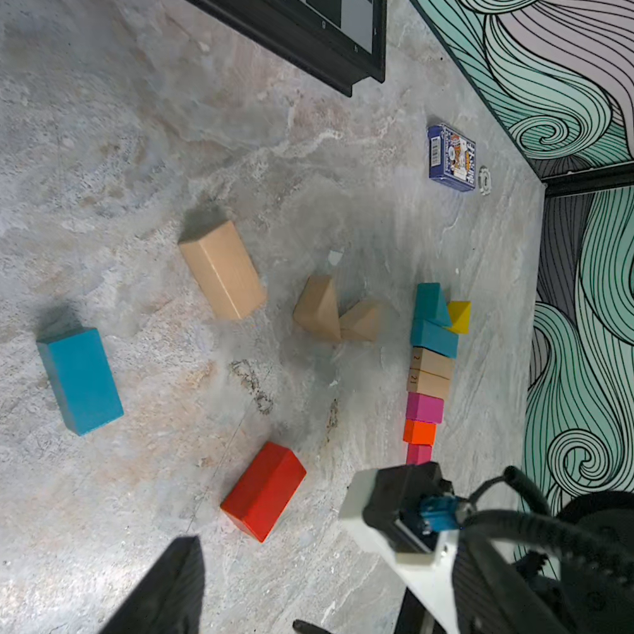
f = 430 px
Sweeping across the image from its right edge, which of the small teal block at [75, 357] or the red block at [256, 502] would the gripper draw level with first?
The red block.
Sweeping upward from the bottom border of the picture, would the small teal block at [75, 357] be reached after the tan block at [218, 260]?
No.
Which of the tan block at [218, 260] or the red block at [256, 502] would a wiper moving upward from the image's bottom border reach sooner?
The red block.
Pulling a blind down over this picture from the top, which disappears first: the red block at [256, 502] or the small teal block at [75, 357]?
The small teal block.
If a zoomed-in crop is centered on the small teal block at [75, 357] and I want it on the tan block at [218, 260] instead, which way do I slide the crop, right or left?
Right.
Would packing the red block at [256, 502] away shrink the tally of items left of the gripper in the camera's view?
Yes.
